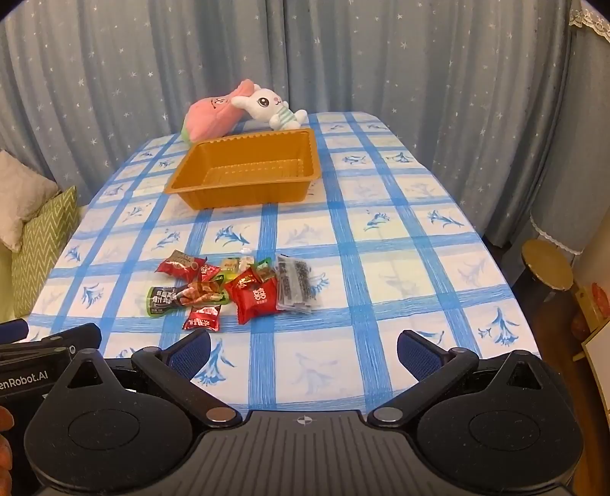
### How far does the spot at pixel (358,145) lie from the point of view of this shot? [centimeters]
66.5cm.

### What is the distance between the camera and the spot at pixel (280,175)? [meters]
The camera is 0.570m from the spot at pixel (280,175).

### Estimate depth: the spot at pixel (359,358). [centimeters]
Roughly 28.3cm from the viewpoint.

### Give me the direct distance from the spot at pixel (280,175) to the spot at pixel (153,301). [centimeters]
It's about 35.5cm.

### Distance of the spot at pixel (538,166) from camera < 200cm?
Yes.

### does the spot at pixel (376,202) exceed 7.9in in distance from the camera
Yes.

